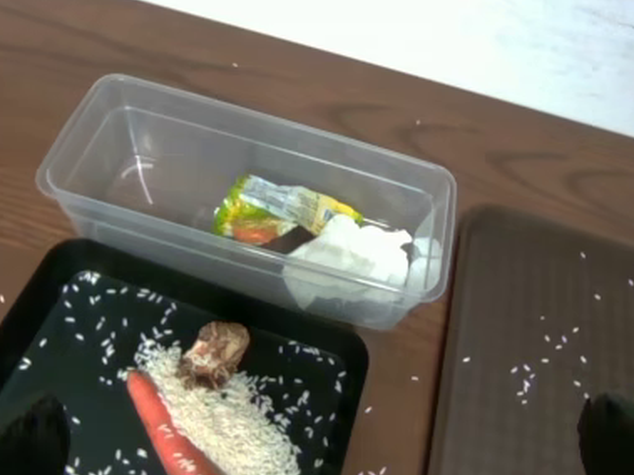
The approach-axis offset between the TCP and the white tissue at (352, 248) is 35.7 centimetres.
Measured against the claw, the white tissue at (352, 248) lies right.
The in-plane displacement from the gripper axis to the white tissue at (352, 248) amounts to 2.1 centimetres right and 15.6 centimetres down.
